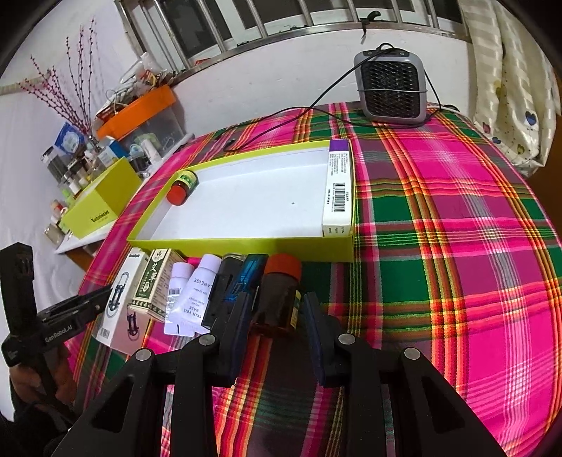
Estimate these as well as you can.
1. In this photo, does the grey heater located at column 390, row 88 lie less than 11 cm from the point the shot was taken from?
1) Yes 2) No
2)
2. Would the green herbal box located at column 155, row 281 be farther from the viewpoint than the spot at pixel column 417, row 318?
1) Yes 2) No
1)
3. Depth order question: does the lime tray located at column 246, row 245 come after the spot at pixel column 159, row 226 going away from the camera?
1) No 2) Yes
1)
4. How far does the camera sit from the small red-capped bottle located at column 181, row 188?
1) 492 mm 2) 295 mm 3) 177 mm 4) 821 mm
2)
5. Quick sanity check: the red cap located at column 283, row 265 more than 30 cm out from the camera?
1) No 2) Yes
1)
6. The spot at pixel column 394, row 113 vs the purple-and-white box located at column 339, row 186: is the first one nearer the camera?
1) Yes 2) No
2)
